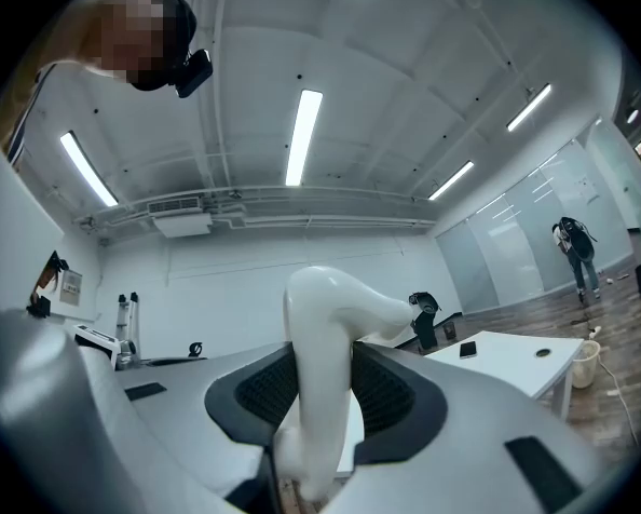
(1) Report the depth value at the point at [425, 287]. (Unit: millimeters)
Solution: 3655 millimeters.
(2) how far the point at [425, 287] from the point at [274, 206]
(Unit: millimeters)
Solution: 4043 millimeters.
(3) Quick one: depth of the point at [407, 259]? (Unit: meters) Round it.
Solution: 3.85 meters.
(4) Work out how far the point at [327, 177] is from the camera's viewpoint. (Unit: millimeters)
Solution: 3289 millimeters.
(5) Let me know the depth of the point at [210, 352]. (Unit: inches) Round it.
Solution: 82 inches.
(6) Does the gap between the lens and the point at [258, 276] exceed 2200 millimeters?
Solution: Yes.
